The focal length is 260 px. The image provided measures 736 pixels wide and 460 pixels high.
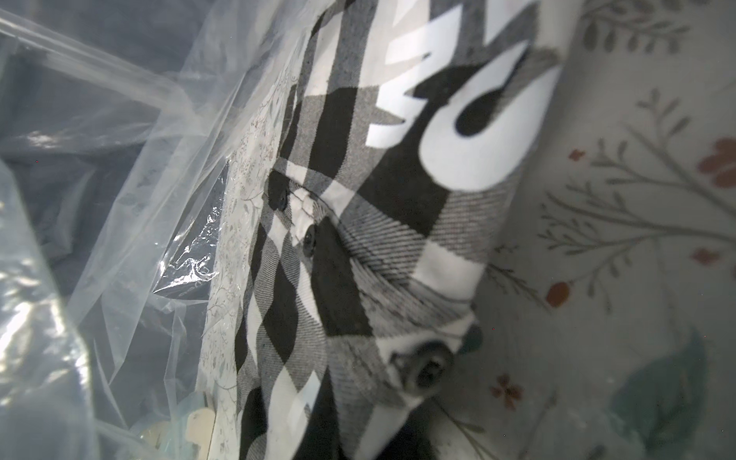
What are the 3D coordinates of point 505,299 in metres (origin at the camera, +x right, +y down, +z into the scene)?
(0.050, 0.024, 0.100)

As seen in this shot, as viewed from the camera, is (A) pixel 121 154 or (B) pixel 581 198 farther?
(A) pixel 121 154

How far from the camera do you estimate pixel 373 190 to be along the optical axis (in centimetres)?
9.1

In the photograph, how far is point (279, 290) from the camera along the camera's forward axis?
0.143 meters

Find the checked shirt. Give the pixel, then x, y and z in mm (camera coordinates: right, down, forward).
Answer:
(356, 239), at (-4, 3, 91)

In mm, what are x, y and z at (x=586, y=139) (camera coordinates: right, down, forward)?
(70, -27, 88)

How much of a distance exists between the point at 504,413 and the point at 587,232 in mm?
63

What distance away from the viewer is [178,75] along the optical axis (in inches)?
20.33

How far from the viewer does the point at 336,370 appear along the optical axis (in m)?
0.072

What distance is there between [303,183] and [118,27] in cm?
56.4

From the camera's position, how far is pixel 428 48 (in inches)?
3.09

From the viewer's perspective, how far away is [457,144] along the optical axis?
0.067 metres

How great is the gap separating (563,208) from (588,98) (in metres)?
0.034

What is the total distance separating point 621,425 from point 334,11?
0.626 ft

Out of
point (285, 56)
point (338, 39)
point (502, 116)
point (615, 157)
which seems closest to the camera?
point (502, 116)

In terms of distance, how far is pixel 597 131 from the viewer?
0.281 ft

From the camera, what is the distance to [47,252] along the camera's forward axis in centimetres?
41.0

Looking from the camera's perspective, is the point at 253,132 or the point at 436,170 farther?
the point at 253,132
